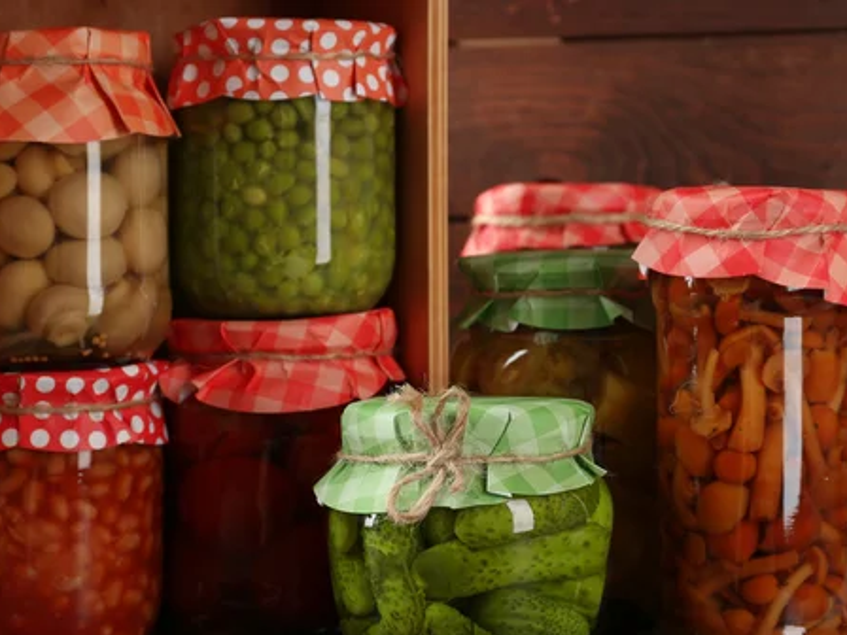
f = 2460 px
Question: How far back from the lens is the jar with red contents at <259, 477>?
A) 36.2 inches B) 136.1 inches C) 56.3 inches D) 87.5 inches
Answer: A

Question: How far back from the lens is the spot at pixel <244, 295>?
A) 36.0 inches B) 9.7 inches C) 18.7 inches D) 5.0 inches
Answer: A

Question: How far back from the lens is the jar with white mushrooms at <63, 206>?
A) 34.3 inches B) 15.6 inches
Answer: A

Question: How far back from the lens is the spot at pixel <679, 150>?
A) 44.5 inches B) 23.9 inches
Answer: A

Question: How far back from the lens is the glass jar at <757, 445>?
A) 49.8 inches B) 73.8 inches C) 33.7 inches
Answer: C

